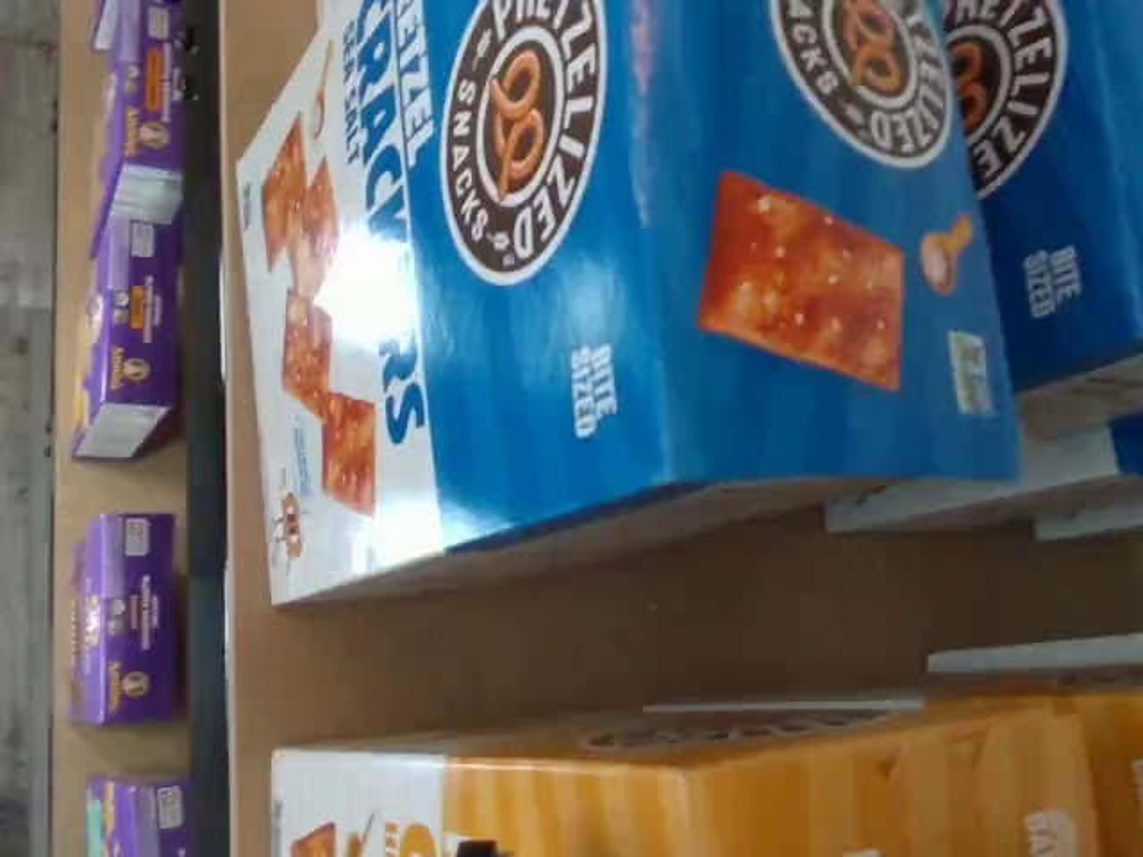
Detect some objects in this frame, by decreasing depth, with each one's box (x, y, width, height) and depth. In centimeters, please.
- purple snack box: [91, 0, 93, 255]; 80.9 cm
- purple snack box: [73, 218, 107, 241]; 75.5 cm
- purple snack box: [71, 514, 108, 211]; 71.5 cm
- purple snack box: [86, 777, 107, 80]; 71.4 cm
- blue pretzel cracker box: [945, 0, 198, 436]; 22.9 cm
- blue pretzel cracker box: [236, 0, 782, 602]; 16.4 cm
- orange cracker box: [271, 707, 827, 150]; 14.6 cm

